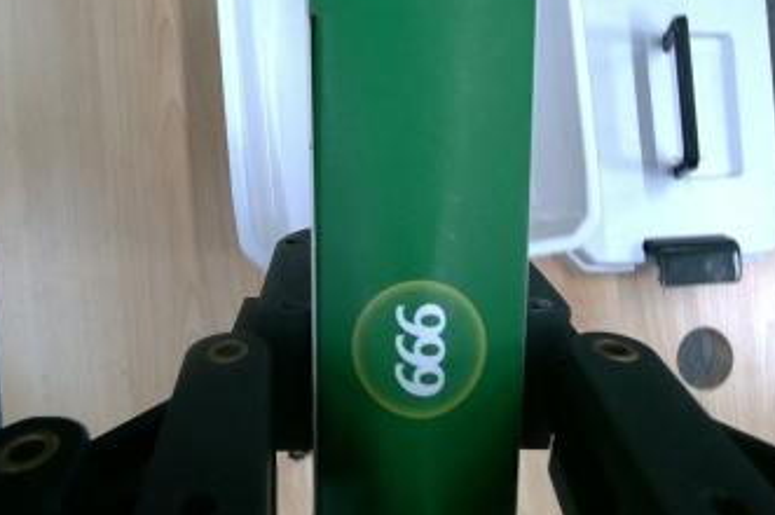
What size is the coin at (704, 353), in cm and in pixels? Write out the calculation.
Physical size ≈ 4.8 cm
Edge pixels: (704, 328), (704, 389)
Size in pixels = 389 − 328 = 61 px
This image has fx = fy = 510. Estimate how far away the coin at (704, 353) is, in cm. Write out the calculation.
Distance = focal length × physical size ÷ size in pixels = 510 × 4.8 ÷ 61 = 40.1 cm
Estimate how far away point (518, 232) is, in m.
0.068
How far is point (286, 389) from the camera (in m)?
0.082
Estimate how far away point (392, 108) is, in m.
0.065
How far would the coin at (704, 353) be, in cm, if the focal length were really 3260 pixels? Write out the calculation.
Distance = focal length × physical size ÷ size in pixels = 3260 × 4.8 ÷ 61 = 256.5 cm
